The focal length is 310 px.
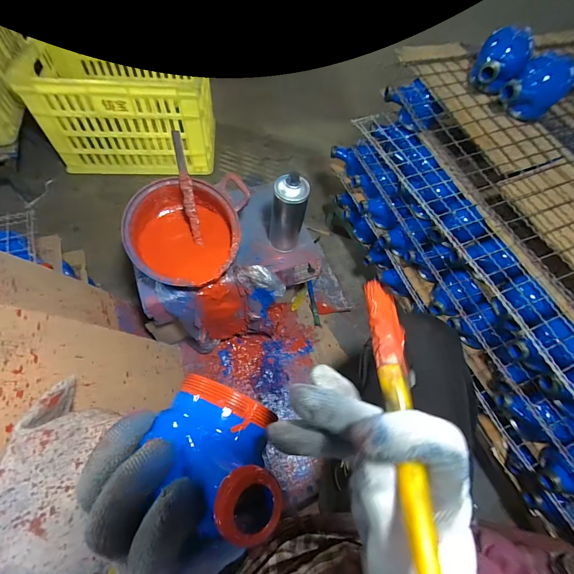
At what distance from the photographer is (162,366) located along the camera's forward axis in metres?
0.711

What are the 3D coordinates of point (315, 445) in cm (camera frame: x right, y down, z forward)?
(1.6, 8.9, 16.8)

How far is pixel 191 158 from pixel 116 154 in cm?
24.8

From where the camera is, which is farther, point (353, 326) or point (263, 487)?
point (353, 326)

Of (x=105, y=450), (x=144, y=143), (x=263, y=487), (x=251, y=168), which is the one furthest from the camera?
(x=251, y=168)

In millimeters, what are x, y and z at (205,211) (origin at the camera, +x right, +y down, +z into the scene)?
(-170, -155, 646)

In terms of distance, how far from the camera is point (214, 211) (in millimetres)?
648

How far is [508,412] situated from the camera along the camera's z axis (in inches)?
23.23

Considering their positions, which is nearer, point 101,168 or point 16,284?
point 16,284

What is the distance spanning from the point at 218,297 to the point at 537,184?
23.57 inches

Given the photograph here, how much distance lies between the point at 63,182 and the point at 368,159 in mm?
1062

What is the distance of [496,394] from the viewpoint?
2.027 feet

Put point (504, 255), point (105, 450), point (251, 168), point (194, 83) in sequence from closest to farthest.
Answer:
point (105, 450), point (504, 255), point (194, 83), point (251, 168)

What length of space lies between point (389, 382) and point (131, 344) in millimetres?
624

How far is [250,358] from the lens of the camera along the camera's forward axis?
31.55 inches

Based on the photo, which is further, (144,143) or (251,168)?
(251,168)

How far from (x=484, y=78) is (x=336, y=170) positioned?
0.395 metres

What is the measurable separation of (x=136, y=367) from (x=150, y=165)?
797 millimetres

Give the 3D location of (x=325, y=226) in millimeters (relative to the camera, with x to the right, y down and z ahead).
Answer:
(134, -208, 1093)

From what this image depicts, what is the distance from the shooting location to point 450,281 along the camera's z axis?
0.667 meters

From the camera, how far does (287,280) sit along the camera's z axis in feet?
2.317

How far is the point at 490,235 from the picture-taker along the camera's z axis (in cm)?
58.6

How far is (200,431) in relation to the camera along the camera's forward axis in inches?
7.47
